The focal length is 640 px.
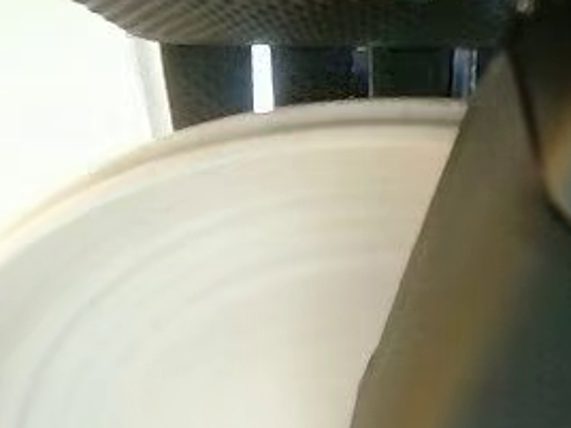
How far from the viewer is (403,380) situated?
59mm

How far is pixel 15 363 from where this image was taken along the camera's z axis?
5.43 inches

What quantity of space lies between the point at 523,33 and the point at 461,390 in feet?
0.097

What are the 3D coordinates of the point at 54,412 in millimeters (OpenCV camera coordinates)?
(-48, 43, 146)

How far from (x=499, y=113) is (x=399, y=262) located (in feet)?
0.235

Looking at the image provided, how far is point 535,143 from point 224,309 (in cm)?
9.3

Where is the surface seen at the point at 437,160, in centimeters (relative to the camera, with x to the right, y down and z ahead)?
(2.2, -0.7, 9.1)

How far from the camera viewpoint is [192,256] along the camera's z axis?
12.3 centimetres

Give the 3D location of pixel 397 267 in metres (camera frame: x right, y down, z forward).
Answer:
(0.021, 0.010, 0.118)

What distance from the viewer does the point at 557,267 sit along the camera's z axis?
0.151 feet

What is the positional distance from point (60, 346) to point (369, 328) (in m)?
0.062

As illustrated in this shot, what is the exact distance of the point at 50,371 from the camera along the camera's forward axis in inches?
5.55

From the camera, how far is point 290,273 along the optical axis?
12.3cm

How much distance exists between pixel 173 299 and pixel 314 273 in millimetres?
28

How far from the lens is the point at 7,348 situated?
0.440 ft

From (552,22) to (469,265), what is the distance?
0.064ft

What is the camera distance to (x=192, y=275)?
12.6cm

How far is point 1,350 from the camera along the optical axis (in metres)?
0.134
